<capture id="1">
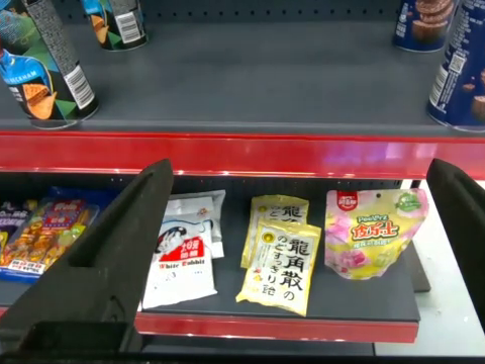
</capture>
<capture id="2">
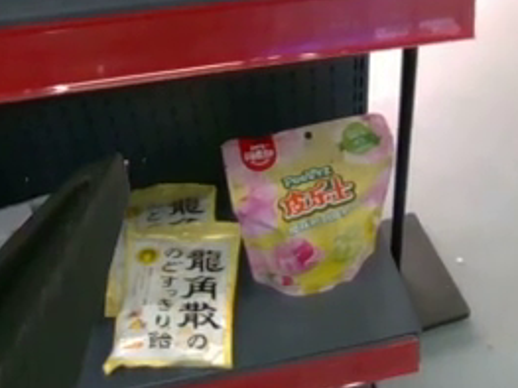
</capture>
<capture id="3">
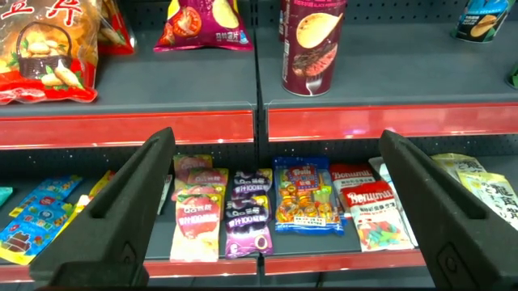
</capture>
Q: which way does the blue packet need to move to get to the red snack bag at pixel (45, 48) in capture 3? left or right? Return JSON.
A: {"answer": "left"}
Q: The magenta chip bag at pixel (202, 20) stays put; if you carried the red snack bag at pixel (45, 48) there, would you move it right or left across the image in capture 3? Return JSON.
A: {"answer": "right"}
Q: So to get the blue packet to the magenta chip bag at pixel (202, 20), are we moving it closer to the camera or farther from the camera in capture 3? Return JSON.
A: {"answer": "closer"}
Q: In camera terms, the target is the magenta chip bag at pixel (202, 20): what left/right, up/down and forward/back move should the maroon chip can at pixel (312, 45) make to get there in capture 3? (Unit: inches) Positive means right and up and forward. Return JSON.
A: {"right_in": -5.9, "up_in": 3.4, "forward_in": 4.7}
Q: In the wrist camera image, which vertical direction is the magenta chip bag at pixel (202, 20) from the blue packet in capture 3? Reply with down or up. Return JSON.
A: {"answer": "up"}
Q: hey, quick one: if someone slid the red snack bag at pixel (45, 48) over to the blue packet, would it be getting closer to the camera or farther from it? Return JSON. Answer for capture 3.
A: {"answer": "farther"}
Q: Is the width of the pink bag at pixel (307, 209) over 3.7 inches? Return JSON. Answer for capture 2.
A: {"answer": true}
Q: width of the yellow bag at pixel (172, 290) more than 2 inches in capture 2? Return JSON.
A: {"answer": true}
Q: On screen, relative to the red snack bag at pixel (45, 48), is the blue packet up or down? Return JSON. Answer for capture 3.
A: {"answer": "down"}
